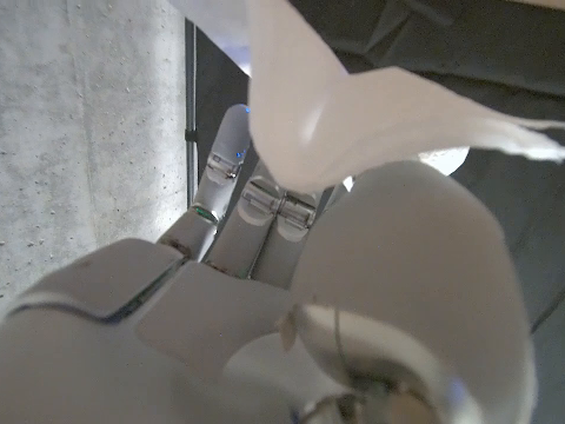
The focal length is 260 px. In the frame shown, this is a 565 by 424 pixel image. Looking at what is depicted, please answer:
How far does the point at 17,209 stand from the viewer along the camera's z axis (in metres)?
0.430

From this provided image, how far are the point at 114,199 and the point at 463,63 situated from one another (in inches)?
27.24

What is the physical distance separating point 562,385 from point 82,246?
953mm

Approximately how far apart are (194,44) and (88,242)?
45.1cm

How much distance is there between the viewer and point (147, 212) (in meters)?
0.694

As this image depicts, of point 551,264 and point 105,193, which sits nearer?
point 551,264

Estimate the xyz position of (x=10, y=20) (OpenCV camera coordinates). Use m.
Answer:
(-0.359, -0.232, 0.354)

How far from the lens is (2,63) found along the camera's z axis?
360 millimetres

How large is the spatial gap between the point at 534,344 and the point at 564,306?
84 mm

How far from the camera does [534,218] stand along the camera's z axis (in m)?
0.396

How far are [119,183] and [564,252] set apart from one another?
32.40 inches

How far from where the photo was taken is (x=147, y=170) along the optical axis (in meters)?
0.645

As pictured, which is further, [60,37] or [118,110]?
[118,110]

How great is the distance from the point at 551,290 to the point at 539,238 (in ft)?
0.287

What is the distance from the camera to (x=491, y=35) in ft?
1.169

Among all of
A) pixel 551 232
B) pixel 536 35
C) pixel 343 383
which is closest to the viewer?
pixel 343 383

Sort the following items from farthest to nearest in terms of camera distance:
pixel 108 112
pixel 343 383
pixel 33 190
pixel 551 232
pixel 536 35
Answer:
1. pixel 108 112
2. pixel 33 190
3. pixel 551 232
4. pixel 536 35
5. pixel 343 383

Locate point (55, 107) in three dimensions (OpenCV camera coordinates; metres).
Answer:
(-0.368, -0.156, 0.432)

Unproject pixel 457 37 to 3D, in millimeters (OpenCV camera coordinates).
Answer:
(244, -225, 372)

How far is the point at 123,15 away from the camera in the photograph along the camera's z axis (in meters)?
0.477

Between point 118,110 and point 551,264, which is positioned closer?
point 551,264

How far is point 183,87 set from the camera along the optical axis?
0.613 meters

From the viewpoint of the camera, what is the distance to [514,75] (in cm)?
35.8
